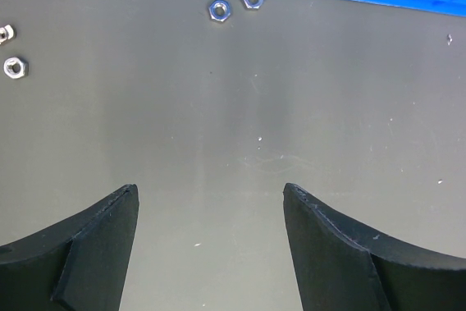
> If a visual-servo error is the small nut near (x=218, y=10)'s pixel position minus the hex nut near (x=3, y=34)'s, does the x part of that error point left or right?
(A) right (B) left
A
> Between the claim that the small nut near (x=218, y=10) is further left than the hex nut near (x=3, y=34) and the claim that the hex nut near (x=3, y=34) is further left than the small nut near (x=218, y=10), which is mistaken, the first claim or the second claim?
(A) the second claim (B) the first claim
B
